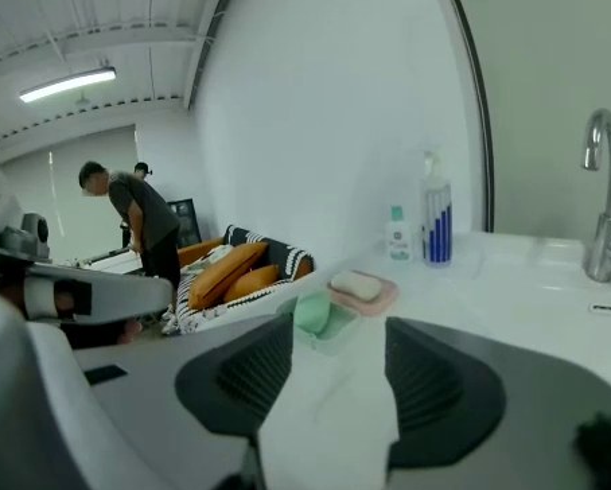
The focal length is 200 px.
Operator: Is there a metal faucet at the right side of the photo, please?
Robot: Yes, there is.
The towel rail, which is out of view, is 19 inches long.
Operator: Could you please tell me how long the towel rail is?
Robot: The towel rail is 19 inches long.
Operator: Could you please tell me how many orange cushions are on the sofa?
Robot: There are two orange cushions on the sofa.
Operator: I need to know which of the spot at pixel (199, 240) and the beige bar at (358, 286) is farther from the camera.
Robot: The spot at pixel (199, 240), I'd say.
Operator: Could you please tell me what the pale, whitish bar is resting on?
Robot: The pale bar is resting on a pink dish.
